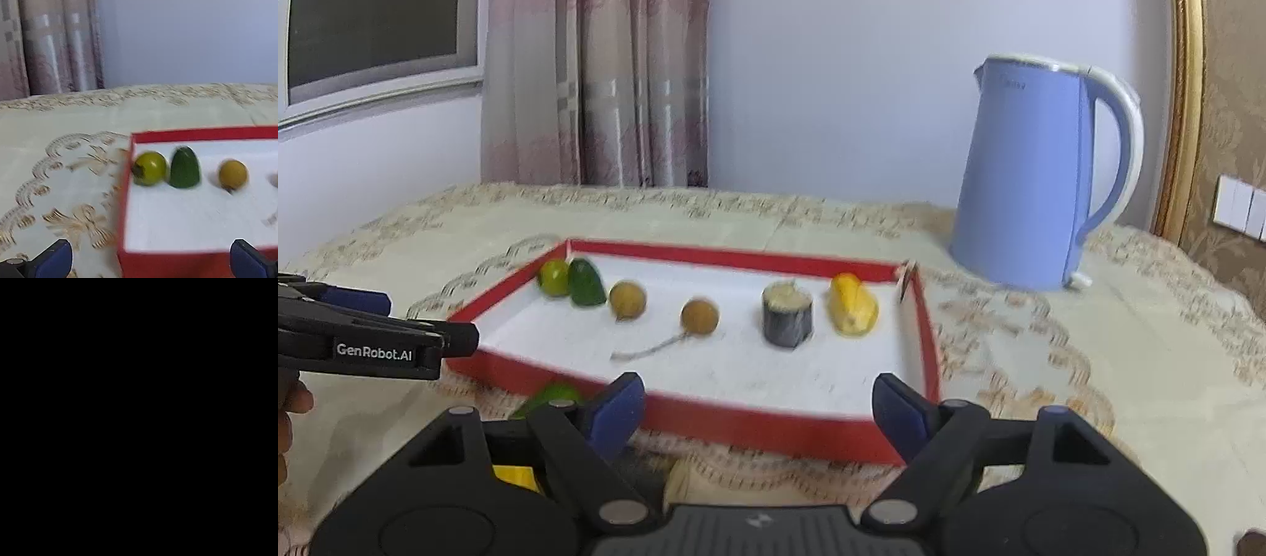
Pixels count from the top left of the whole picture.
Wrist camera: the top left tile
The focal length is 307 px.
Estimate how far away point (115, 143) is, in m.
0.405
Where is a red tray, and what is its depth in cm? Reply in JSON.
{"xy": [166, 267], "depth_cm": 19.2}
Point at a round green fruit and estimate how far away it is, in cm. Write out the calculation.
Pixel: (151, 168)
Opposite edges: (149, 151), (149, 186)
Span in the image = 186 - 151 = 35 px
Actual span: about 3.4 cm
Depth = focal length * actual span / span in the image = 307 * 3.4 / 35 = 29.8 cm
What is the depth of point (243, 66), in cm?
116.1
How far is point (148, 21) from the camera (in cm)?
118.4
